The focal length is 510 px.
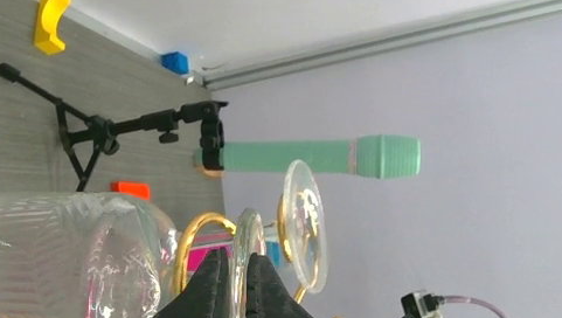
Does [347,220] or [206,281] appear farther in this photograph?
[347,220]

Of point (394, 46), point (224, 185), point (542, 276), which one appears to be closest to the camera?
point (542, 276)

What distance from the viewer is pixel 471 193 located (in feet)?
3.093

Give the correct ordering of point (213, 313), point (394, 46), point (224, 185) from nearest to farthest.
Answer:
1. point (213, 313)
2. point (394, 46)
3. point (224, 185)

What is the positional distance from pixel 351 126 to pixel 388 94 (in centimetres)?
9.3

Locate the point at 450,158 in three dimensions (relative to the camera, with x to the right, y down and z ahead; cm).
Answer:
(31.0, 0.1, 95.8)

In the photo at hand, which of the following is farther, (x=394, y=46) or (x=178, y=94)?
(x=394, y=46)

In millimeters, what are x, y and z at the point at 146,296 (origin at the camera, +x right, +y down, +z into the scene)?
(-45, 46, 165)

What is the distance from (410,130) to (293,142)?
50.8cm

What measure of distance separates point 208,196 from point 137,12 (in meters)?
0.379

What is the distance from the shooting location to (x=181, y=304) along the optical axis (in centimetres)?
9.3

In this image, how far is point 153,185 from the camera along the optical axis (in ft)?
2.572

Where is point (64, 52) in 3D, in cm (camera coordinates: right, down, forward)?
(-27.4, -13.5, 62.7)

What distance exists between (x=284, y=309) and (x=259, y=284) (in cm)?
1.5

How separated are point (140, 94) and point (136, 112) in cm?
3.9

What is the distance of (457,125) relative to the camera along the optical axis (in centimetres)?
95.8

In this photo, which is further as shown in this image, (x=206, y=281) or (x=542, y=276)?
(x=542, y=276)

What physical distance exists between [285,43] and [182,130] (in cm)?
25.2

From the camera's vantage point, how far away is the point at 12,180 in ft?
1.667

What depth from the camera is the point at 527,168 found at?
919mm

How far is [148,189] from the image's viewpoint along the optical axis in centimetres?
76.2

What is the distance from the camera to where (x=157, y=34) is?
2.695ft

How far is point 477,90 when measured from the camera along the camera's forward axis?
37.52 inches
